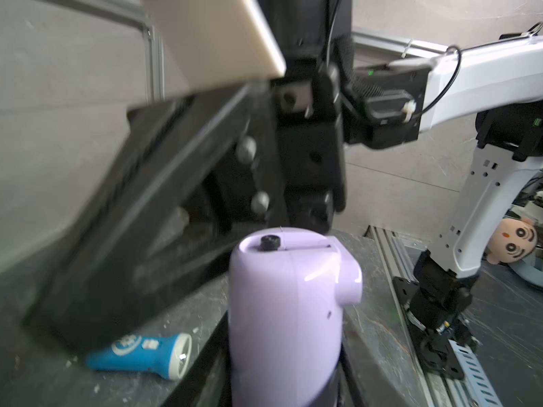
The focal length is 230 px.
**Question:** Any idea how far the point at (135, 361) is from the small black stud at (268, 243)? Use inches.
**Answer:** Somewhere around 13.3 inches.

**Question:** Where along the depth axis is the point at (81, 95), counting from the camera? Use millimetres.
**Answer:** Close to 498 millimetres.

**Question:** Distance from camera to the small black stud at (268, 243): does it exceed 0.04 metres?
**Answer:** Yep

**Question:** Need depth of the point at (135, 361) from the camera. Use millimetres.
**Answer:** Depth: 305 millimetres.

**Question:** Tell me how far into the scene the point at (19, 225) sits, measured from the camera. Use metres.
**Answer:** The point at (19, 225) sits about 0.454 metres away.

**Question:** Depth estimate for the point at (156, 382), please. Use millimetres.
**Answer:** The depth is 314 millimetres.

